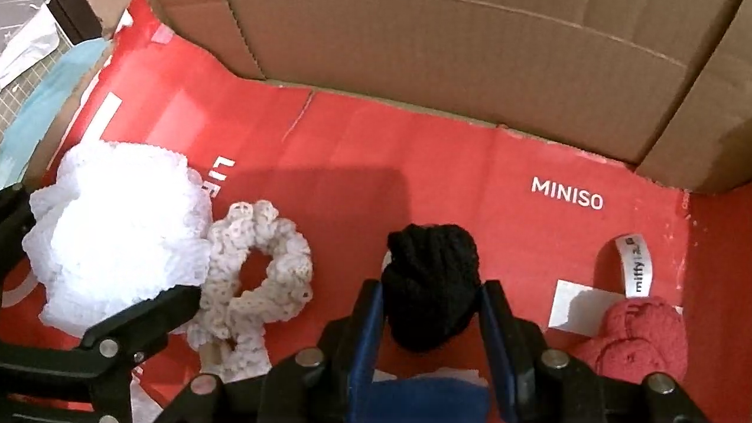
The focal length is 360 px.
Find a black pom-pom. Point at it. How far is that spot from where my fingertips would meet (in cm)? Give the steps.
Where the fingertips would meet: pixel (433, 298), depth ~ 12.9 cm
Black pom-pom: pixel (430, 280), depth ~ 11.0 cm
Ahead = object depth - fingertip depth = 11.0 - 12.9 = -1.9 cm
Right of the fingertips ~ -0.1 cm
Down from the fingertips ~ -1.1 cm
Straight-line distance = sqrt(ahead**2 + right**2 + down**2) = sqrt((-1.9)**2 + (-0.1)**2 + (-1.1)**2) = 2.2 cm
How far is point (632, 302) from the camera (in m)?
0.12
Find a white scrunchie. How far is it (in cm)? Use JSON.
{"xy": [227, 318], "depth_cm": 11.1}
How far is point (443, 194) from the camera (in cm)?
15.7
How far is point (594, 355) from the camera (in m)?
0.10
